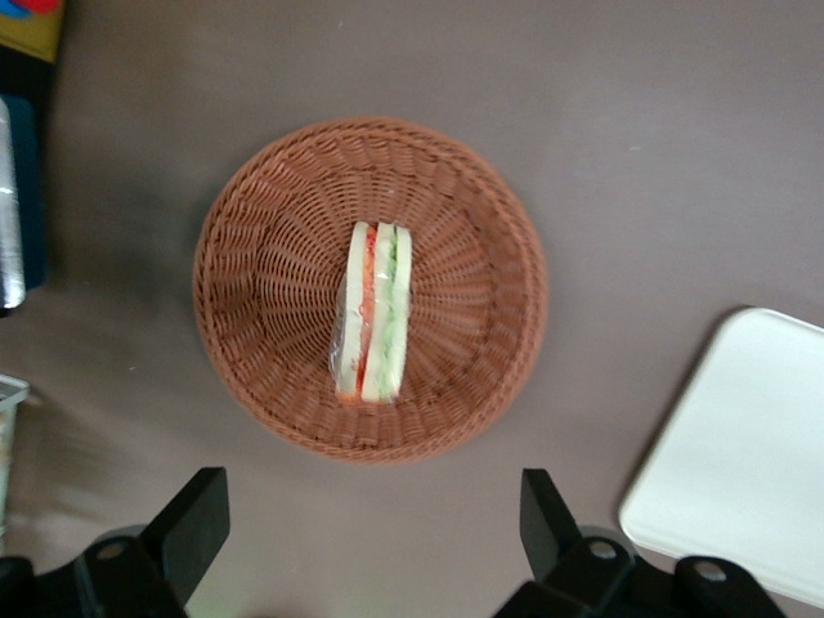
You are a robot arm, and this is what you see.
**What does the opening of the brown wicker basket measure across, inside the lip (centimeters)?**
27.9cm

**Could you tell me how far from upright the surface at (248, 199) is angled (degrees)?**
33°

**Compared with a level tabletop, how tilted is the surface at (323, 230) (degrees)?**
6°

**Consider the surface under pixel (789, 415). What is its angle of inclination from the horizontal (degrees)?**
1°

